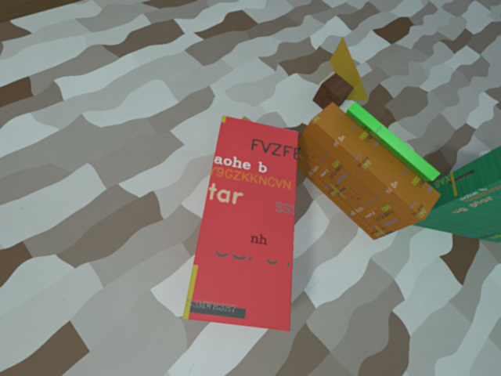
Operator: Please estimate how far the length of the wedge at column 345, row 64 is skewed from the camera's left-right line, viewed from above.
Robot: Roughly 80 degrees.
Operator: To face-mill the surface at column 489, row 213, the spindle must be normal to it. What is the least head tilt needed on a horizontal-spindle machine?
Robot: Roughly 0 degrees.
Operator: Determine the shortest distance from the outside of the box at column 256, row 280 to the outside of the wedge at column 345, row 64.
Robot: Roughly 15.6 centimetres.
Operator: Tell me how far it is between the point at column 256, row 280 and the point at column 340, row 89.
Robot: Roughly 26.8 centimetres.
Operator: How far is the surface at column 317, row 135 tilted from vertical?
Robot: Roughly 0 degrees.
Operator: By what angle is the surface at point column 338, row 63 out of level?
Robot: Roughly 90 degrees.
